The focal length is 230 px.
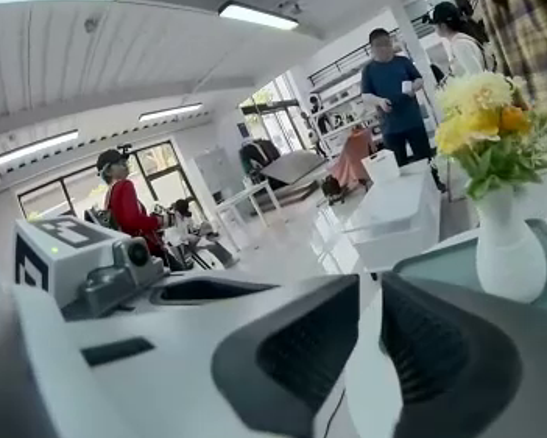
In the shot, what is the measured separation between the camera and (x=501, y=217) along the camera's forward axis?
0.189 m

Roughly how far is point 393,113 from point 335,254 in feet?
4.643

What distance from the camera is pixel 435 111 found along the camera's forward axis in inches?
101.38

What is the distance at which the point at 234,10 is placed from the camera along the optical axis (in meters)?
1.807

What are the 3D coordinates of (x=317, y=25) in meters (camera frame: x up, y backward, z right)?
(3.122, -3.033, 0.471)

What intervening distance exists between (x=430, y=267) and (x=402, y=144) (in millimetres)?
1832

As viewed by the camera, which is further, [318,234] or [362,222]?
[318,234]

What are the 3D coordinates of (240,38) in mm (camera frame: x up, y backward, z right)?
(2463, -2867, -661)

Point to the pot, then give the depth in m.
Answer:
(507, 251), 0.201 m

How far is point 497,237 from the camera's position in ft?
0.669

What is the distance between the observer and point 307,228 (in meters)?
3.119

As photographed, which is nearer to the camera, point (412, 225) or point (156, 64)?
point (412, 225)

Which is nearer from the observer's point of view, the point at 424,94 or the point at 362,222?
the point at 362,222

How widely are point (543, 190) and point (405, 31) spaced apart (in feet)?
10.167

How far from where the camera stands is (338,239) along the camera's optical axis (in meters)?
2.384

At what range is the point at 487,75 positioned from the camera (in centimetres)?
13.6

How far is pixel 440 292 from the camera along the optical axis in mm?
73

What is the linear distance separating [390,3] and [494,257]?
162.91 inches
